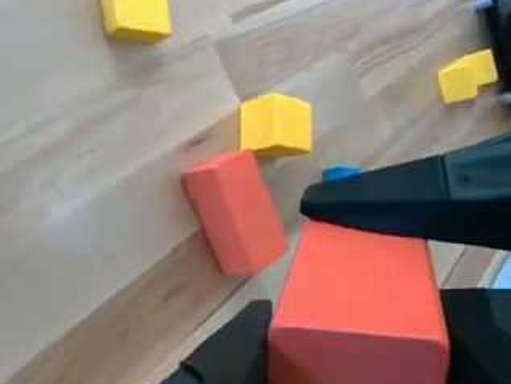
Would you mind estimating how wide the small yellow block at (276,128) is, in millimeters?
About 42 mm across.
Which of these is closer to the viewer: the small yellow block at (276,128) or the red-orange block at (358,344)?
The red-orange block is the nearer one.
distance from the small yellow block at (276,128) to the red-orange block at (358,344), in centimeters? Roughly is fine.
roughly 22 cm
